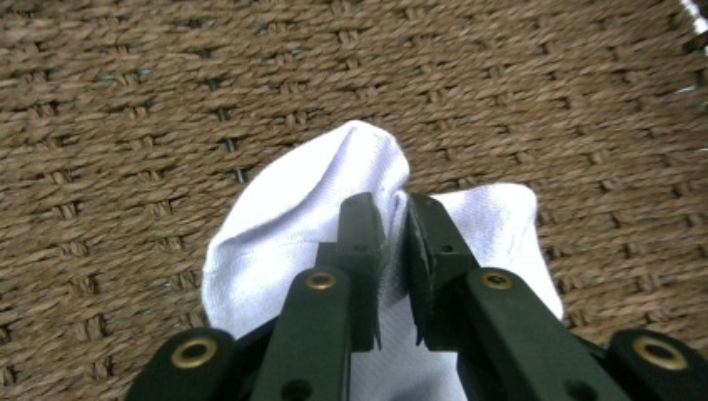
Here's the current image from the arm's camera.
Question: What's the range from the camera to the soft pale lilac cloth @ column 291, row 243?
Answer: 9.5 centimetres

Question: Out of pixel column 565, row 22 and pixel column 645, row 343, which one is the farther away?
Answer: pixel column 565, row 22

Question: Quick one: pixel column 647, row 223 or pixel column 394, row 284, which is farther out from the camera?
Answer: pixel column 647, row 223

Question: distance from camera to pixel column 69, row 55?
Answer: 11.8 centimetres

